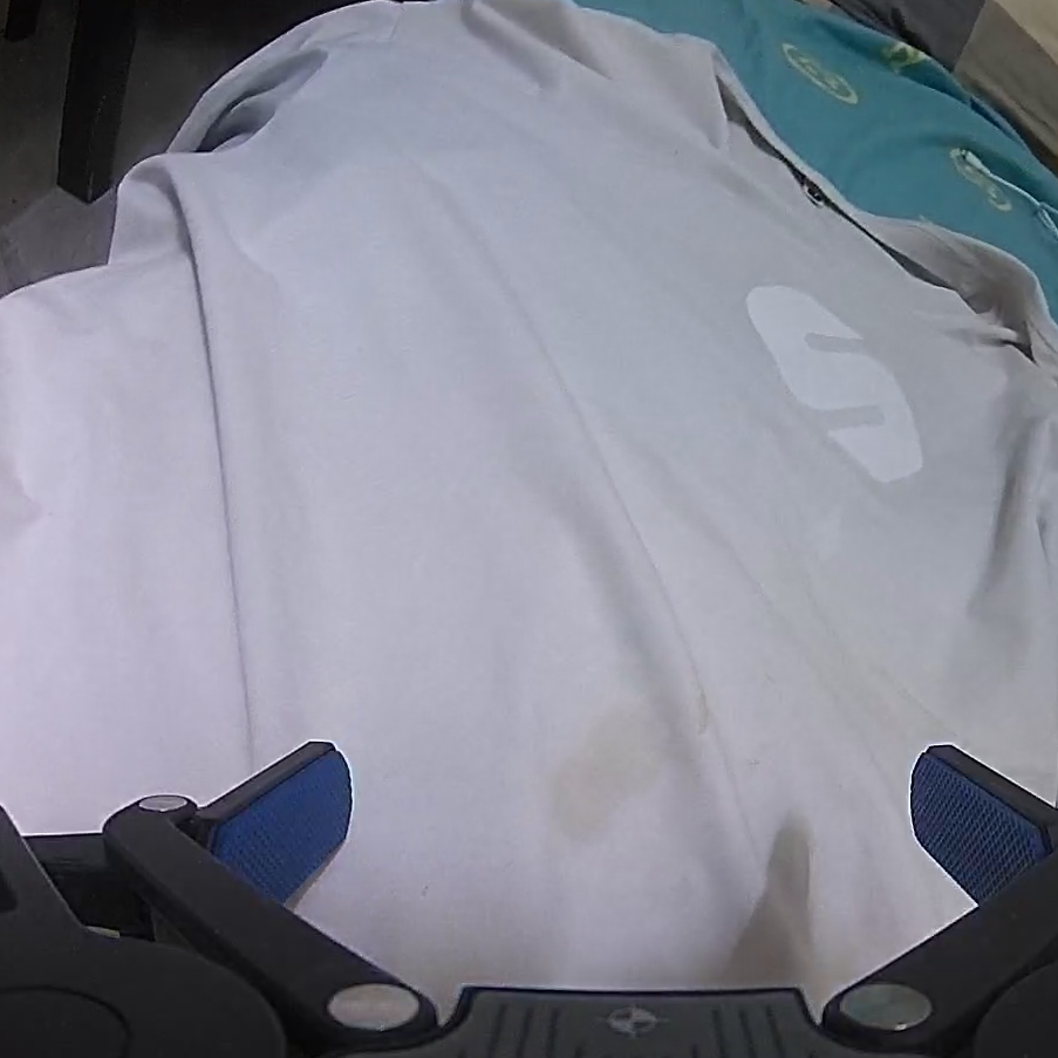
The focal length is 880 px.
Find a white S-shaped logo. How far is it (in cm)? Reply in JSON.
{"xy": [837, 379], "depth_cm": 32.2}
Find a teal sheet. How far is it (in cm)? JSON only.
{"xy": [872, 77], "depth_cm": 68.0}
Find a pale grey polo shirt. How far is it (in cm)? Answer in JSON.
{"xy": [450, 429], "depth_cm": 21.3}
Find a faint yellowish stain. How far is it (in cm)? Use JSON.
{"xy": [612, 759], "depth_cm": 18.6}
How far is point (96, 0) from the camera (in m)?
0.531
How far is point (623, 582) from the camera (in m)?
0.211
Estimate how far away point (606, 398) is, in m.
0.248
